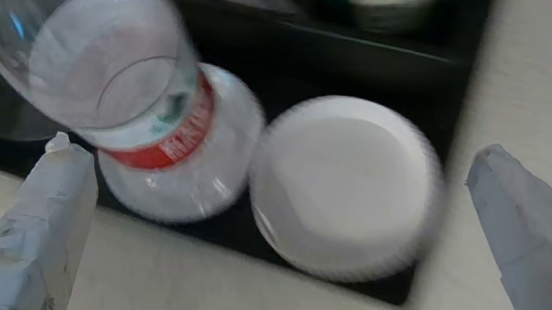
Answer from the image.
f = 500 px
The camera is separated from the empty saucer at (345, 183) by 25.0 centimetres.
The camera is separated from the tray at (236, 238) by 25.9 centimetres.
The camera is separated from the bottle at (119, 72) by 16.8 centimetres.
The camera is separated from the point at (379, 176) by 24.9 centimetres.
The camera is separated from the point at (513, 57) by 28.2 centimetres.
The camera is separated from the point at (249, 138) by 26.2 centimetres.
